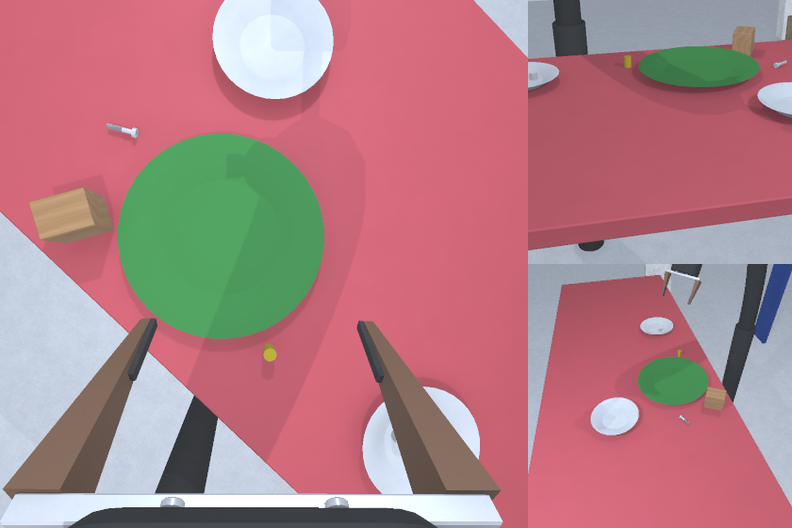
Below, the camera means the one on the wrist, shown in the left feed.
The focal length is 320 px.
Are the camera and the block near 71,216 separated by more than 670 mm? No
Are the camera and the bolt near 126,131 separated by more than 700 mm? No
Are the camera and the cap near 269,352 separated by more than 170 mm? Yes
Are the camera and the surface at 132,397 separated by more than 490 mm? Yes
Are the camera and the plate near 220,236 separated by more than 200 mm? Yes
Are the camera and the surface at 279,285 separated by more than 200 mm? Yes
